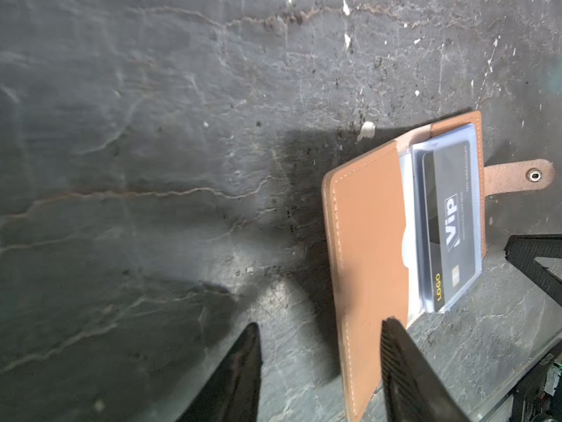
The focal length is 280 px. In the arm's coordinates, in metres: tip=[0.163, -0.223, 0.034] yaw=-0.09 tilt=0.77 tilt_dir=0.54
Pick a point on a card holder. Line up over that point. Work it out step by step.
Card holder: at (366, 226)
Going straight down, the gripper lands at: (282, 315)
Error right in the picture ≈ 0.026 m
Error up in the picture ≈ 0.033 m
Picture right, in the arm's axes = (cos(yaw), sin(yaw)) = (cos(-0.09), sin(-0.09)) = (0.996, -0.090)
Picture up, in the arm's axes = (-sin(yaw), cos(yaw)) = (0.090, 0.996)
Move = error right × picture right + error up × picture up = 0.026 × (0.996, -0.090) + 0.033 × (0.090, 0.996) = (0.029, 0.031) m
New position = tip + move = (0.163, -0.223) + (0.029, 0.031) = (0.192, -0.192) m
Distance to move = √(0.029² + 0.031²) = 0.042 m
Already lined up (within 0.02 m)? 0.042 ≥ 0.02, so no
